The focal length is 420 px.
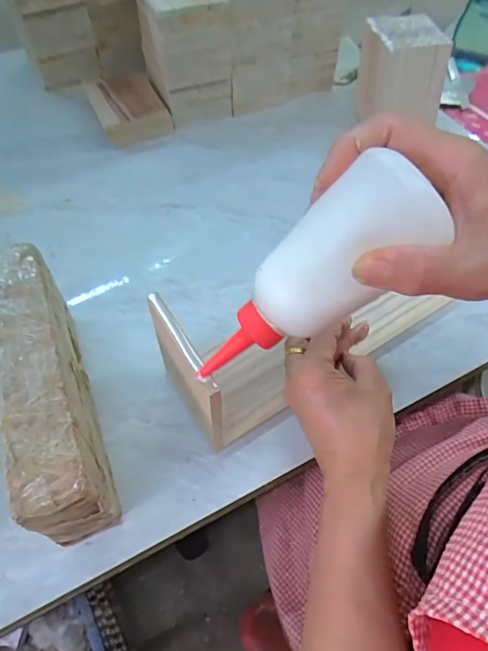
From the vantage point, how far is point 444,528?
0.307 m

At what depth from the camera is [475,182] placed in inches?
8.15

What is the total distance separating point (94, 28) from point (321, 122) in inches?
13.80

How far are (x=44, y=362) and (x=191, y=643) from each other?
79.9 centimetres

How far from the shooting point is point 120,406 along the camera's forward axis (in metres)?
0.371

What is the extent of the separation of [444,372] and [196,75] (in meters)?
0.455

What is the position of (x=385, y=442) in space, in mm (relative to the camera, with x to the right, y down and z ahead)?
(100, 82, 298)

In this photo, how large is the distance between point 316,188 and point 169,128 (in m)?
0.431

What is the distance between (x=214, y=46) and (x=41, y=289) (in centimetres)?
39.1

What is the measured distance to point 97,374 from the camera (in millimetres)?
385

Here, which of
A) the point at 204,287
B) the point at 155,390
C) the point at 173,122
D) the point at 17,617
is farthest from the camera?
the point at 173,122

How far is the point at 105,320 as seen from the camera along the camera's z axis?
1.365 ft

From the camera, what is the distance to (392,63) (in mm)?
547

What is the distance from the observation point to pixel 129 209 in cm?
50.5

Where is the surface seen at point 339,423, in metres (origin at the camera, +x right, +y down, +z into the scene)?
(0.067, 0.069, 0.296)

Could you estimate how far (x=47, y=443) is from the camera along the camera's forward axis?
0.813ft

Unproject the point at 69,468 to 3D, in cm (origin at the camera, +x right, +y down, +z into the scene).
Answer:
(-10.0, 8.2, 24.2)

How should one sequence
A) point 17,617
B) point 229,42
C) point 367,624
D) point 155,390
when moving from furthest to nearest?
point 229,42
point 155,390
point 17,617
point 367,624

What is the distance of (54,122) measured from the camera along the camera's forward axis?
0.600m

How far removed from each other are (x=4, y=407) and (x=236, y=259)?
0.272 meters

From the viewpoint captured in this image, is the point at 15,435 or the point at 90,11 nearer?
the point at 15,435

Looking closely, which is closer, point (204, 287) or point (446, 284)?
point (446, 284)

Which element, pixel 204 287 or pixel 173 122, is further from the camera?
pixel 173 122
